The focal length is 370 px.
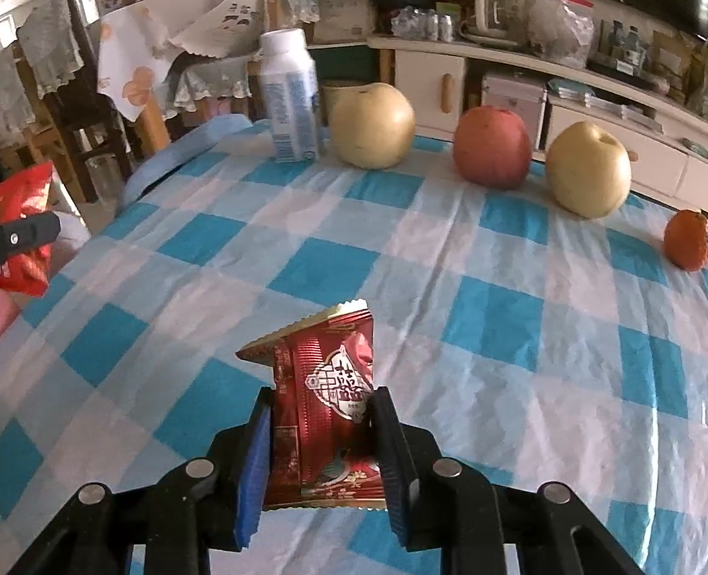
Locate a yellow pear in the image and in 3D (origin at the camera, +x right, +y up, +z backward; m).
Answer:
(373, 118), at (0.018, 0.142, -0.285)

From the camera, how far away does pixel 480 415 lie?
15.8 cm

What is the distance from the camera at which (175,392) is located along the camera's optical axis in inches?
6.80

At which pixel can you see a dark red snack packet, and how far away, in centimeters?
[327,389], 10.9 centimeters

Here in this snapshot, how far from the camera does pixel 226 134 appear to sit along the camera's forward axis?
17.08 inches

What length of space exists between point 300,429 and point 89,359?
177 mm

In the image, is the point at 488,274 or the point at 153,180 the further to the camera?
the point at 153,180

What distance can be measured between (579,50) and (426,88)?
1.845 ft

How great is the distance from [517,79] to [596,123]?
0.301m

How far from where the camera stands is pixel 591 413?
0.495 feet

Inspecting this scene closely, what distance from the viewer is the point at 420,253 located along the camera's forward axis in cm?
24.0

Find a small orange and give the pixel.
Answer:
(689, 240)

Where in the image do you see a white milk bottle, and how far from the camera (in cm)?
[291,97], 29.9 cm

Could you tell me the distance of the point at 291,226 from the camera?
27.0 centimetres

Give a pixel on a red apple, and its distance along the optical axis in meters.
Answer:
[492, 148], 0.267 meters

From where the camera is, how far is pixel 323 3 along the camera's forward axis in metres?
1.121

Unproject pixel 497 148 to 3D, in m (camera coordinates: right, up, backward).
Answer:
(0.116, 0.112, -0.265)

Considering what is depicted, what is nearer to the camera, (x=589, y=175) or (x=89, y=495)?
(x=89, y=495)

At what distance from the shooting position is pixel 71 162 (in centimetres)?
119.0

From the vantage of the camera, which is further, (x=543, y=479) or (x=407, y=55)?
(x=407, y=55)

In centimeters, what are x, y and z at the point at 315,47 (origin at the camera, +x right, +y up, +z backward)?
(-13.4, 93.9, -120.7)

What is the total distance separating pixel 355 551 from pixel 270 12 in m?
1.365
